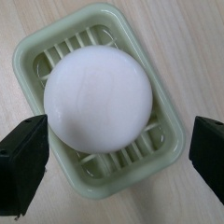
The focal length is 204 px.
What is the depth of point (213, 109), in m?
0.165
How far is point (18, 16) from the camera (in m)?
0.172
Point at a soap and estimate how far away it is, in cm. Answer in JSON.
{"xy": [98, 98], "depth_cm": 11.2}
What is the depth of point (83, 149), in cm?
11.8
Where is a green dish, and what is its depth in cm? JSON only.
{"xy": [170, 135], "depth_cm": 13.9}
